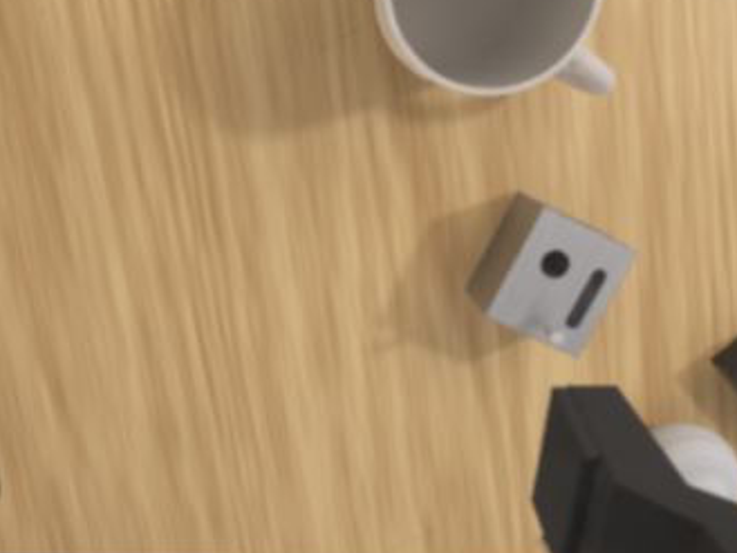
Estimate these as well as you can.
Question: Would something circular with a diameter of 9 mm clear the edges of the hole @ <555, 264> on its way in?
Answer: Yes

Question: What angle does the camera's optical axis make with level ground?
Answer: 75 degrees

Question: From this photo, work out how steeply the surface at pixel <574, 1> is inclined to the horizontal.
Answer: 89 degrees

